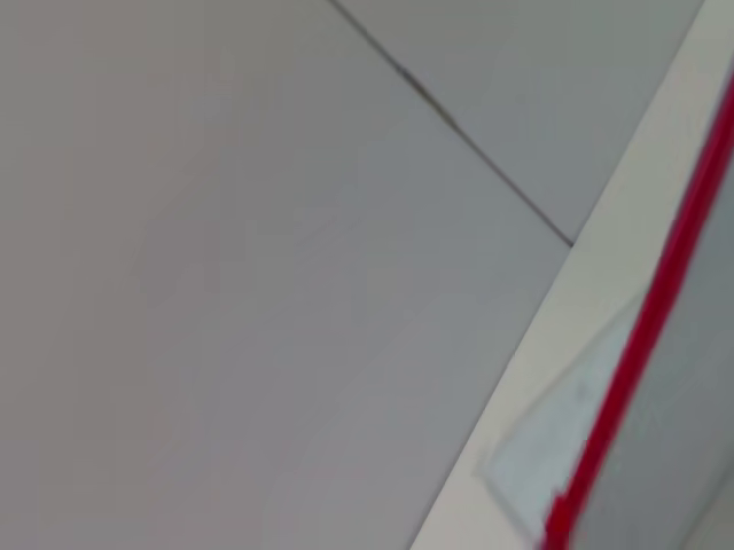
<question>How far from the camera would you say the spot at (x=593, y=154) is?
A) 285 mm
B) 756 mm
C) 175 mm
D) 465 mm</question>
<answer>D)</answer>
<question>camera to the spot at (x=181, y=481) longer than camera to the spot at (x=497, y=228)?
A) Yes
B) No</question>
<answer>B)</answer>
<question>Depth of the spot at (x=306, y=148) from the viewer?
A) 653 mm
B) 370 mm</question>
<answer>B)</answer>
<question>Less than 400 mm from the camera: is that where the spot at (x=65, y=151) is?
A) No
B) Yes</question>
<answer>B)</answer>
<question>The spot at (x=255, y=21) is how far from the camera?
A) 355 mm
B) 175 mm
C) 722 mm
D) 86 mm</question>
<answer>A)</answer>
<question>Guess how far the spot at (x=283, y=468) is from the lens.
A) 374 mm
B) 187 mm
C) 750 mm</question>
<answer>A)</answer>
